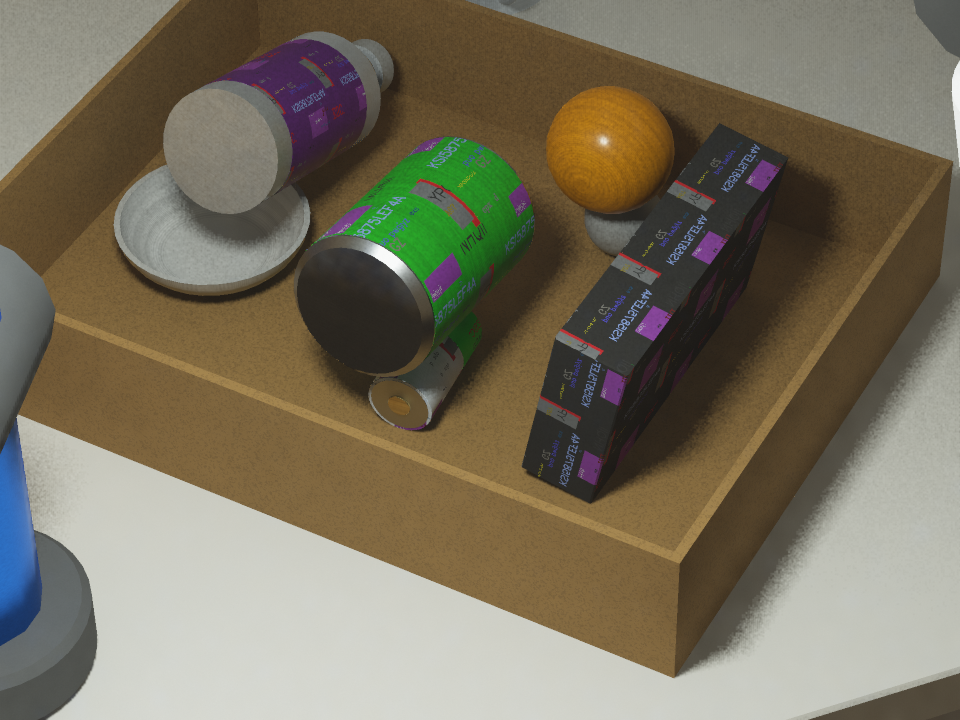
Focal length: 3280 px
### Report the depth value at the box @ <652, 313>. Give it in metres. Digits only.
1.48

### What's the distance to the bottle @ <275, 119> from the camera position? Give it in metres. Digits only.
1.56

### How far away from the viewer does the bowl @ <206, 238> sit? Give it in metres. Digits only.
1.65

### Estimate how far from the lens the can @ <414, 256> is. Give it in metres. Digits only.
1.49

